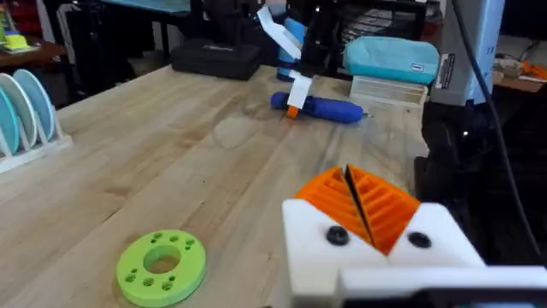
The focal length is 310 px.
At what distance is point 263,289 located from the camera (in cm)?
33.0

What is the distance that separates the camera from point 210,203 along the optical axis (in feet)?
1.435

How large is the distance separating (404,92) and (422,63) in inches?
3.08

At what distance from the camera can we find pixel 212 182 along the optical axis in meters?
0.477

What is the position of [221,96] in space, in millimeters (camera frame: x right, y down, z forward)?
(-122, -150, 766)

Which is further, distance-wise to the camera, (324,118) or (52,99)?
(52,99)

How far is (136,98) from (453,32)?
24.83 inches

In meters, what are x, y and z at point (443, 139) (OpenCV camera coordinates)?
(0.226, -0.024, 0.408)

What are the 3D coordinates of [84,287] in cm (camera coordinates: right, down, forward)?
(-19.0, 13.3, 31.6)

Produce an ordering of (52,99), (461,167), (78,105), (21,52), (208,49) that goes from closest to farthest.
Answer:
(461,167) < (78,105) < (208,49) < (21,52) < (52,99)

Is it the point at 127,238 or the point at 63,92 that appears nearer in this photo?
the point at 127,238

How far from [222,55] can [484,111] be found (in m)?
0.661

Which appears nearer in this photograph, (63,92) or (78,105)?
(78,105)

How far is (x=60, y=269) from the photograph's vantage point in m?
0.331

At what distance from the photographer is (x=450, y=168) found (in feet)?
1.372

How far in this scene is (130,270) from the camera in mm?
315

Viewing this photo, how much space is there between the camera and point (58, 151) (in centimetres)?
51.4

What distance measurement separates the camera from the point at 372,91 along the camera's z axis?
0.818 meters

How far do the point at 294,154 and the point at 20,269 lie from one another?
0.405 metres

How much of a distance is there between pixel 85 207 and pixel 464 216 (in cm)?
51.3

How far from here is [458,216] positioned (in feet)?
1.409

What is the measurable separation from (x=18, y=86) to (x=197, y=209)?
12.45 inches

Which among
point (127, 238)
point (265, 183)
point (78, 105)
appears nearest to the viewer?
point (127, 238)
